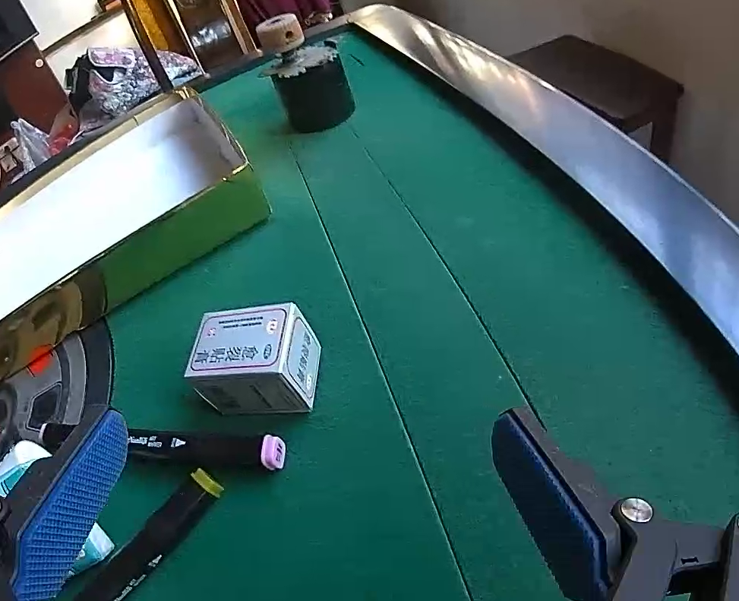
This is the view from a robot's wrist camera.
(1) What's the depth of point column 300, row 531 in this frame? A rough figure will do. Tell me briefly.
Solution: Seen from the camera, point column 300, row 531 lies at a depth of 164 mm.
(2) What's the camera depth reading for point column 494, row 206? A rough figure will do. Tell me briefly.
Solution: The z-distance from the camera to point column 494, row 206 is 252 mm.
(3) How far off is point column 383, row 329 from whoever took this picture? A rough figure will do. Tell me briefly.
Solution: Point column 383, row 329 is at a depth of 218 mm.
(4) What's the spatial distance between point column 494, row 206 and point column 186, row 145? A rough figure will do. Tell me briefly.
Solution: The Euclidean distance from point column 494, row 206 to point column 186, row 145 measures 298 mm.
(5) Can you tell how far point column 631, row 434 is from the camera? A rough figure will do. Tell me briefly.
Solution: The estimated depth of point column 631, row 434 from the camera is 155 mm.
